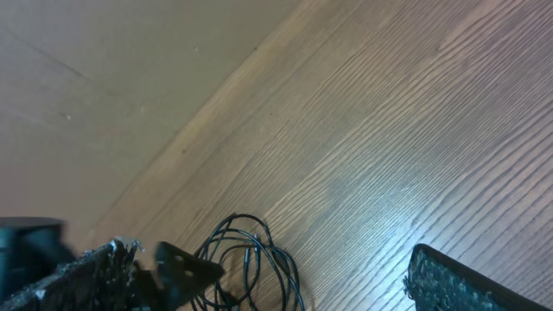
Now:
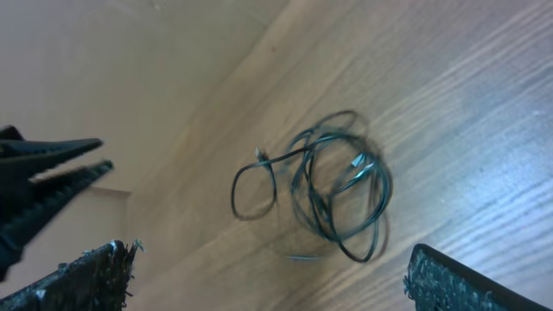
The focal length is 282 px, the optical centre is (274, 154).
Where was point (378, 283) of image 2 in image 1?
out of view
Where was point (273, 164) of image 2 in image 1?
hidden
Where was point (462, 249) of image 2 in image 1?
out of view
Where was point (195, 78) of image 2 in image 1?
[105, 179]
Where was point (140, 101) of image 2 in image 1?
[37, 206]
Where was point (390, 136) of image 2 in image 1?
[281, 223]
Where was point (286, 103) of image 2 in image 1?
[196, 199]
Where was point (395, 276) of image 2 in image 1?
out of view
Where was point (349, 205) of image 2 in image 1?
[254, 290]
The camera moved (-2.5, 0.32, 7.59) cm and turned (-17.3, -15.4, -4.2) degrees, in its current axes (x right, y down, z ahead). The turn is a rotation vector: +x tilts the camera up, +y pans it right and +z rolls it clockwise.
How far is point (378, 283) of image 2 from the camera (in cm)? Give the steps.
In image 1: out of view, so can't triangulate
Depth by eye ≈ 35.6 cm
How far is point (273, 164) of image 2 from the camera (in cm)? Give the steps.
In image 1: hidden, so can't triangulate
Depth by eye ≈ 54.0 cm
